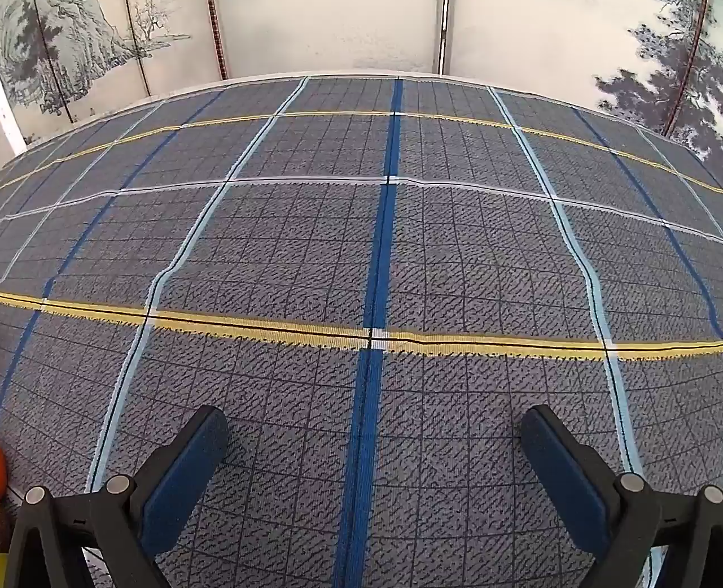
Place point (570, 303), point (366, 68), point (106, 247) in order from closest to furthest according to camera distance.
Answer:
point (570, 303) → point (106, 247) → point (366, 68)

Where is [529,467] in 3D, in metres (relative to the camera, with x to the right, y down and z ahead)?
(0.056, 0.058, 0.096)

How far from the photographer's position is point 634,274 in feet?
0.487

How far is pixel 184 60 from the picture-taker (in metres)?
0.690

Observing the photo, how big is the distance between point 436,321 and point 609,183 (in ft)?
0.656

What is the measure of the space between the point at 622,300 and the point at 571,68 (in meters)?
0.610

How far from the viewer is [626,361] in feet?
0.384

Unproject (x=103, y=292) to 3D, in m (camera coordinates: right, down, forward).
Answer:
(-0.141, -0.002, 0.152)

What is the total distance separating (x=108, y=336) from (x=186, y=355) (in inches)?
2.01

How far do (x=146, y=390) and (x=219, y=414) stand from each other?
0.044 meters

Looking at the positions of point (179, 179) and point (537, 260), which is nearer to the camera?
point (537, 260)

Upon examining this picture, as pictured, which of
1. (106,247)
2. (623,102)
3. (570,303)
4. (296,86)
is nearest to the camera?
(570,303)

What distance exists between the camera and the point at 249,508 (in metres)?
0.092

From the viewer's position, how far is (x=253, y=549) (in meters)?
0.083

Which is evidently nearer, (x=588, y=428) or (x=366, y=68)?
(x=588, y=428)

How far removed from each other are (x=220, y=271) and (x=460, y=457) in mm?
130

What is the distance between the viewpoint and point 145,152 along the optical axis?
257mm

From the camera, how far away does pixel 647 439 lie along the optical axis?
9.4 centimetres

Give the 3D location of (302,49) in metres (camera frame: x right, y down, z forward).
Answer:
(-0.133, -0.528, 0.608)

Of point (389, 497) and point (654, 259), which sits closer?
point (389, 497)

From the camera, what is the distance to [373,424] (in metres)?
0.110

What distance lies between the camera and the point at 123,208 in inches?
7.90

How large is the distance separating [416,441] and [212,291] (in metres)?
0.108
